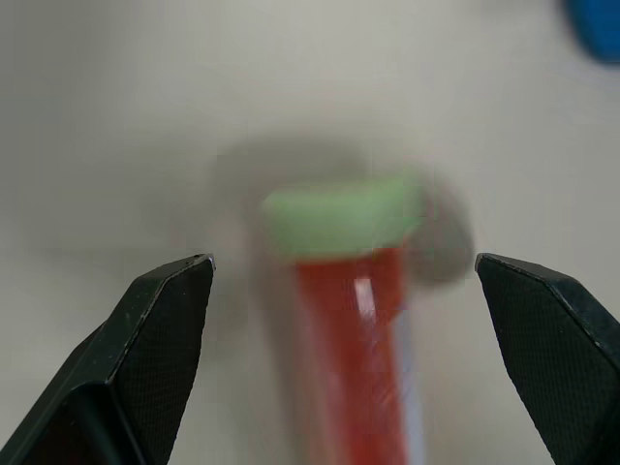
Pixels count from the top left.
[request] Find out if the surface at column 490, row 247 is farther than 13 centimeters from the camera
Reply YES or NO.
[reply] NO.
